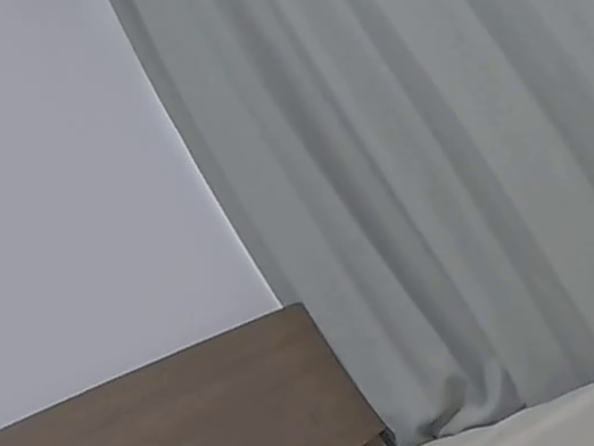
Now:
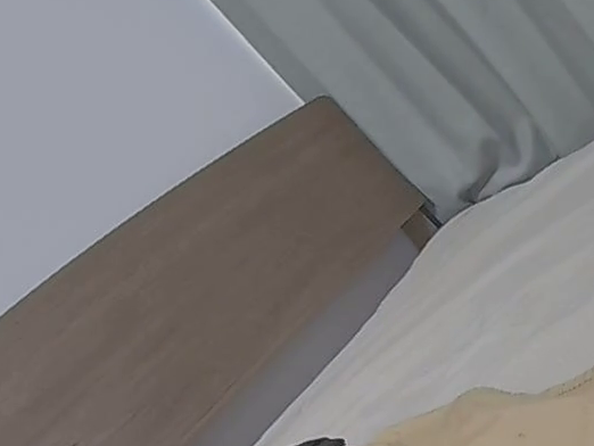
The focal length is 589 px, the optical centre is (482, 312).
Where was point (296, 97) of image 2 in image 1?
[273, 299]
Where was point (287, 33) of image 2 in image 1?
[272, 236]
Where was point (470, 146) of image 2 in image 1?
[436, 380]
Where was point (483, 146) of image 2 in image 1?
[449, 382]
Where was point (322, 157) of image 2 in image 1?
[284, 368]
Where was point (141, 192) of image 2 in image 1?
[92, 371]
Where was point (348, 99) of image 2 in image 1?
[321, 313]
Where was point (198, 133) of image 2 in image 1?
[164, 321]
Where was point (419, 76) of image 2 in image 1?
[393, 303]
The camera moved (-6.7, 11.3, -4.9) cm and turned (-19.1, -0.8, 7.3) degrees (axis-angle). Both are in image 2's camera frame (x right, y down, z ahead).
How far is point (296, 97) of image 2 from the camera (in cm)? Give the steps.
Same point in image 1: (273, 299)
Lens distortion: too large to triangulate
Depth by eye ≈ 145.6 cm
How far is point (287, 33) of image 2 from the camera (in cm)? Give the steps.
Same point in image 1: (272, 236)
Lens distortion: too large to triangulate
Depth by eye ≈ 131.4 cm
